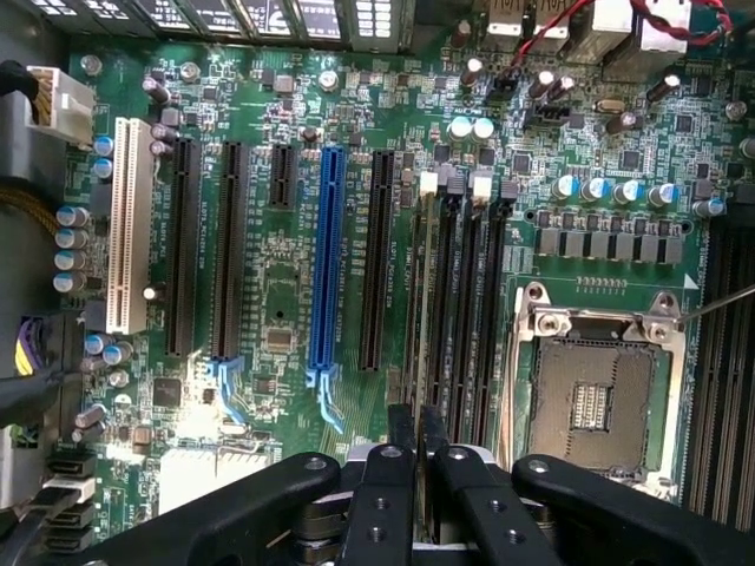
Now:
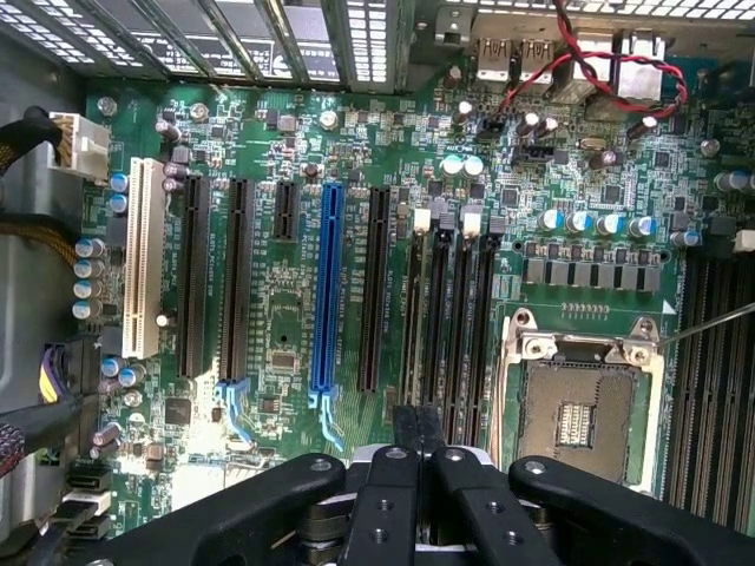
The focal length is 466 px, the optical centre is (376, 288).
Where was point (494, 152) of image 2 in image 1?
[505, 115]
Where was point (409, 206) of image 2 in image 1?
[414, 173]
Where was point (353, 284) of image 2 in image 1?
[354, 256]
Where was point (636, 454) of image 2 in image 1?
[655, 438]
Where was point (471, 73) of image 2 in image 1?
[480, 30]
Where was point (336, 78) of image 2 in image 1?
[337, 35]
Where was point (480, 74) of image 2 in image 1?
[491, 29]
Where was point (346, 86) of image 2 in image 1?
[347, 44]
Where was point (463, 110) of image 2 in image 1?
[472, 67]
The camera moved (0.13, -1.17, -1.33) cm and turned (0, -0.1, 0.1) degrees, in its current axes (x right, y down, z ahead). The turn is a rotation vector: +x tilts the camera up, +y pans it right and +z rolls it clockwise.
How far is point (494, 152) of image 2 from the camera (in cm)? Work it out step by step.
Match in image 1: (505, 115)
Lens distortion: small
Corrected for the turn = (505, 115) rotated by (0, 0.1, -0.1) degrees = (506, 115)
Parallax in y = 115 - 152 = -37 px
Pixels from centre = 115 - 288 = -173 px
Depth = (focal length · move down - pixels from centre · move ahead) / parallax = (466 · (-1.17) - (-173) · (-1.33)) / (-37) = (-545.22 - 230.09) / (-37) = -775.31 / (-37) = 21.0 cm
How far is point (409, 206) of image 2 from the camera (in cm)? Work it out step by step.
Match in image 1: (414, 173)
Lens distortion: small
Corrected for the turn = (414, 173) rotated by (0, 0.1, -0.1) degrees = (415, 173)
Parallax in y = 173 - 206 = -33 px
Pixels from centre = 173 - 288 = -115 px
Depth = (focal length · move down - pixels from centre · move ahead) / parallax = (466 · (-1.17) - (-115) · (-1.33)) / (-33) = (-545.22 - 152.95) / (-33) = -698.17 / (-33) = 21.2 cm
